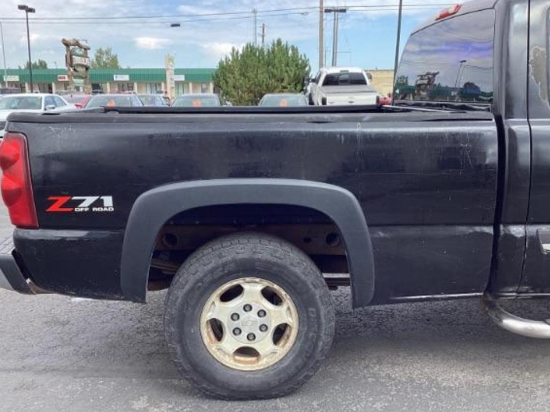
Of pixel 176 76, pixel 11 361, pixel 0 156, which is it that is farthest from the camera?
pixel 176 76

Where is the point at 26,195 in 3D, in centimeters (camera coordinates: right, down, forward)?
(-125, -5, 269)

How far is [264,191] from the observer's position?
105 inches

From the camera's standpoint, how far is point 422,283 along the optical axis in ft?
9.52

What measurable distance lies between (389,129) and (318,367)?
4.34ft

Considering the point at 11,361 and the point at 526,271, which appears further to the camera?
the point at 11,361

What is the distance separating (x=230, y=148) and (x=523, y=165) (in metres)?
1.46

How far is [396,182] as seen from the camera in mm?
2733

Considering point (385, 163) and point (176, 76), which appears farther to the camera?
point (176, 76)

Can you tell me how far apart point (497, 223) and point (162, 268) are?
191 centimetres

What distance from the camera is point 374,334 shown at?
3849 millimetres

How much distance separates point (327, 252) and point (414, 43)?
1961mm

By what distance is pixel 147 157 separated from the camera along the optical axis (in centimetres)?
266

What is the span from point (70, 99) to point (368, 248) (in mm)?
24517

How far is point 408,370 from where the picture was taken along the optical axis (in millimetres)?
3328

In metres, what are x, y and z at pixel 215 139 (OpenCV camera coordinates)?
(-0.29, -0.33, 2.68)

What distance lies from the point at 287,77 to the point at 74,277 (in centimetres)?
2719

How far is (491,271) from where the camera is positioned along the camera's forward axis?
2.90 metres

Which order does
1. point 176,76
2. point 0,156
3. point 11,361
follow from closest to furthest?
point 0,156 < point 11,361 < point 176,76

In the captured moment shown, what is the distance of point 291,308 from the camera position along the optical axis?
288 cm

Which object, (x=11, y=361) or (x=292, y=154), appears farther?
(x=11, y=361)

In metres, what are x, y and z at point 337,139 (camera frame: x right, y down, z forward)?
(0.31, -0.33, 2.70)

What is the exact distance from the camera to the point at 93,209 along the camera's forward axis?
270 cm
